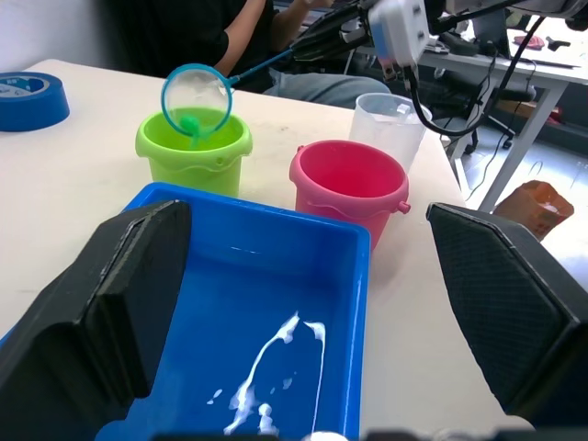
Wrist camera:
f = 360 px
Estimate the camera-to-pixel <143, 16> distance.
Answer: 88.6 centimetres
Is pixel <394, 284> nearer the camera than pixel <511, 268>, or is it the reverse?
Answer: pixel <511, 268>
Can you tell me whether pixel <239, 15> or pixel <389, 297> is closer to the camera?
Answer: pixel <389, 297>
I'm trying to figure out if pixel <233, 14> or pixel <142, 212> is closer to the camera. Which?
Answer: pixel <142, 212>
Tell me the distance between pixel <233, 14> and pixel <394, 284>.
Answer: 86.1 centimetres
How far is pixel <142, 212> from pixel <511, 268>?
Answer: 7.4 centimetres
